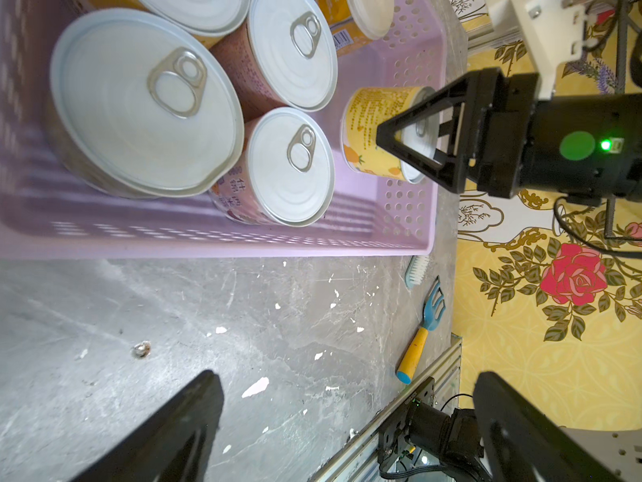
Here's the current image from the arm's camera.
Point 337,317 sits 32.9 centimetres from the camera.
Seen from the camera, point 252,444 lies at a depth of 25.5 centimetres.
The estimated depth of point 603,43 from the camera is 49.2 centimetres.
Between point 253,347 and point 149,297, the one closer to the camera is point 149,297.
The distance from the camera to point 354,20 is 21.5 centimetres.
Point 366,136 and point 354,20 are 8.8 centimetres apart.
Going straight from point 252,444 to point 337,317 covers 14.0 centimetres.
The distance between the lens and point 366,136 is 22.4 centimetres.
